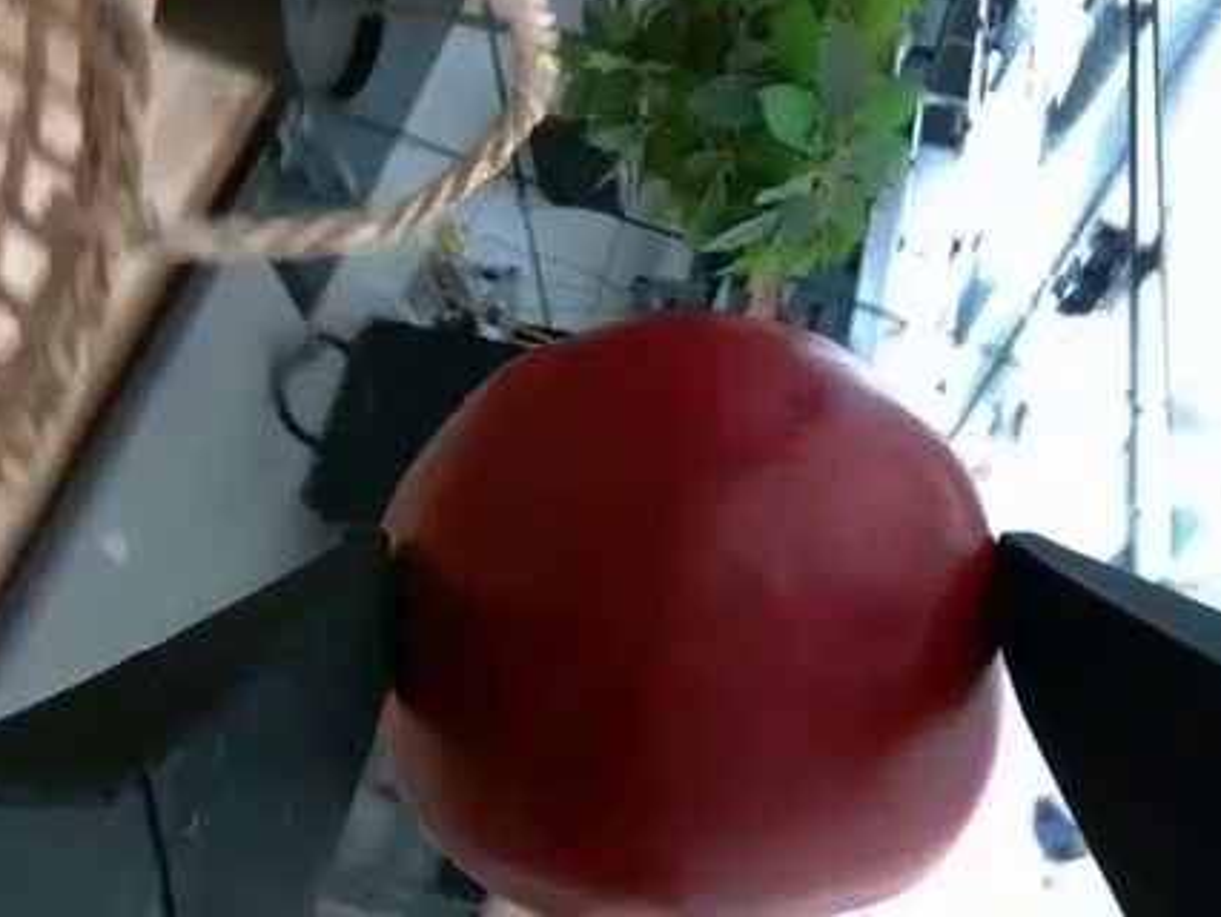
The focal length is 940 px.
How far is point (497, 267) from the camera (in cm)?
430.8
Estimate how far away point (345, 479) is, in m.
2.790
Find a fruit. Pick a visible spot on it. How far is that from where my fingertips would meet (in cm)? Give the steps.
Where the fingertips would meet: at (709, 563), depth ≈ 10.9 cm
Fruit: at (692, 600), depth ≈ 8.7 cm
Ahead = object depth - fingertip depth = 8.7 - 10.9 = -2.2 cm
Right of the fingertips ≈ -0.4 cm
Down from the fingertips ≈ 0.0 cm
Distance = sqrt(ahead^2 + right^2 + down^2) = sqrt((-2.2)^2 + (-0.4)^2 + 0.0^2) = 2.2 cm
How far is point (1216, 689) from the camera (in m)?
0.072
